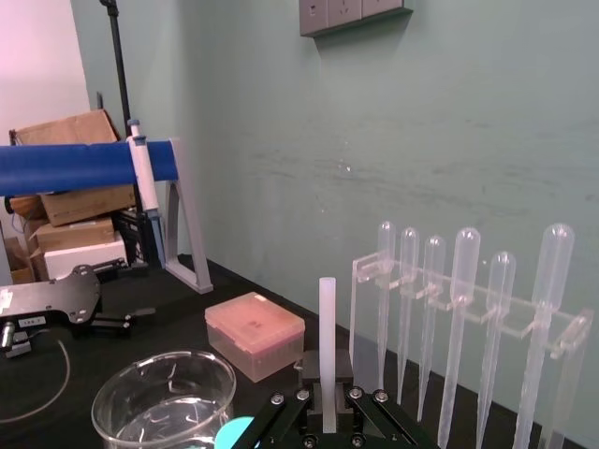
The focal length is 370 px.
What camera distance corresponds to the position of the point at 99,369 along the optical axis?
46.2 centimetres

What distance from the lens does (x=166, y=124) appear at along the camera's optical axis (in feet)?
4.87

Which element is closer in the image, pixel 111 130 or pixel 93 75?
pixel 111 130

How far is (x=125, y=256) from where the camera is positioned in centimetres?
163.0

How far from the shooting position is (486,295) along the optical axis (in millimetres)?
254

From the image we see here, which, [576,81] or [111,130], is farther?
[111,130]

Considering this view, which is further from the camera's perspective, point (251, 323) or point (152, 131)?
point (152, 131)

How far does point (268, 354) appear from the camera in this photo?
1.444 ft

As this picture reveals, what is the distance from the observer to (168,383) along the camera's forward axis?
0.30m

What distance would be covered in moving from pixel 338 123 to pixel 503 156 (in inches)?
14.12

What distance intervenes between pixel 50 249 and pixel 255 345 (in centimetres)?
151.9

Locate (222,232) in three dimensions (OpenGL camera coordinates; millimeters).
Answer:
(-289, -7, -1321)

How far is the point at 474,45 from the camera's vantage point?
584 millimetres

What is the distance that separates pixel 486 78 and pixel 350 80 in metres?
0.28

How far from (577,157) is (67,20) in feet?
8.48

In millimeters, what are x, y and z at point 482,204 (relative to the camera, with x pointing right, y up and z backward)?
(305, 45, -625)

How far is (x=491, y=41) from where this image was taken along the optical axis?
0.56 meters

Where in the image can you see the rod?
(327, 337)
